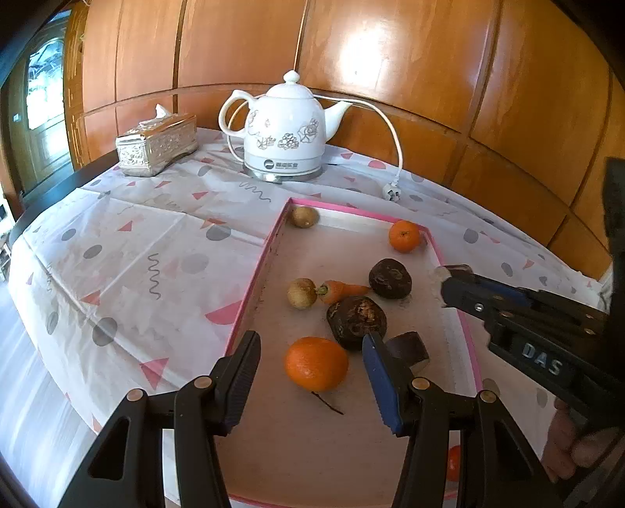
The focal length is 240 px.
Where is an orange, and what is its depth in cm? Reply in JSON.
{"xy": [315, 362], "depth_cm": 13.6}
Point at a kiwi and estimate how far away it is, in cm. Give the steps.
Position in the image: (300, 293)
Edge pixels: (301, 278), (301, 309)
Size in the image = 309 − 278 = 31 px
Physical size ≈ 2.5 cm
Depth = focal length × physical size / size in the image = 240 × 2.5 / 31 = 19.4 cm
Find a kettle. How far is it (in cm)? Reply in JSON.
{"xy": [287, 129], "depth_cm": 32.6}
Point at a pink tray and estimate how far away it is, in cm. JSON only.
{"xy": [291, 452], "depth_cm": 12.2}
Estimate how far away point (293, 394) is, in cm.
15.2
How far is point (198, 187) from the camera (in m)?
0.350
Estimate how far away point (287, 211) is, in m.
0.282
